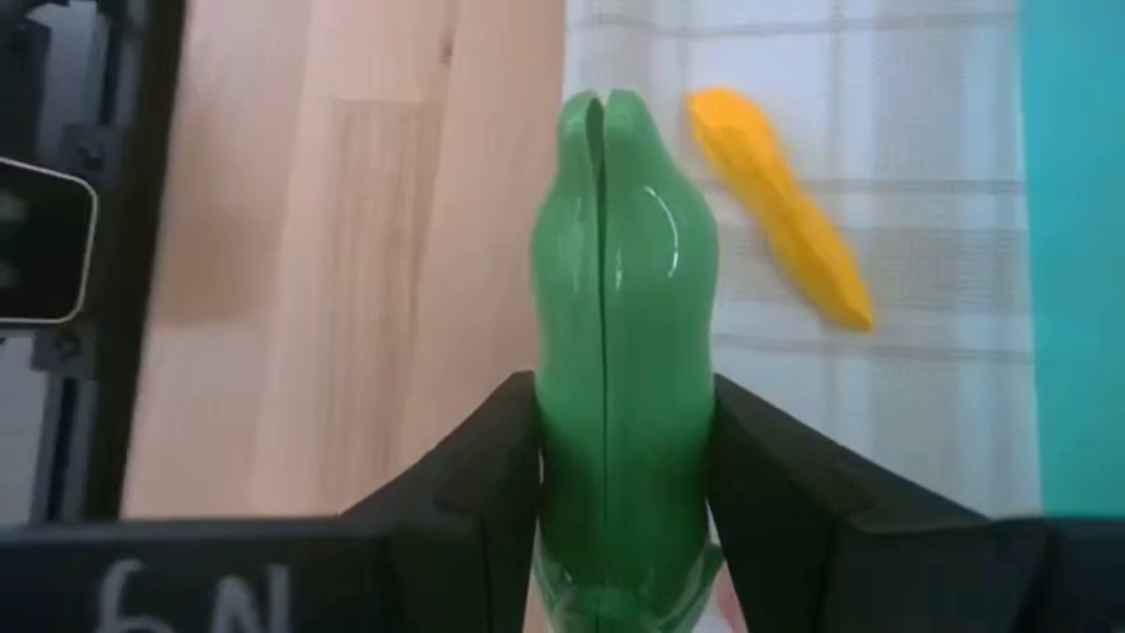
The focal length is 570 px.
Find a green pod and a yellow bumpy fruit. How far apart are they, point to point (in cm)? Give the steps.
Green pod: at (626, 240), depth ≈ 7.8 cm
Yellow bumpy fruit: at (732, 130), depth ≈ 13.2 cm
Offset in the image plane ≈ 4.4 cm
Depth offset = 13.2 − 7.8 = 5.4 cm
Distance = √(offset in the image plane² + depth offset²) = √(4.4² + 5.4²) = 7.0 cm
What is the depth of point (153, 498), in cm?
17.6
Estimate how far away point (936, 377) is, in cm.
13.1
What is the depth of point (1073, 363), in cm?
12.5
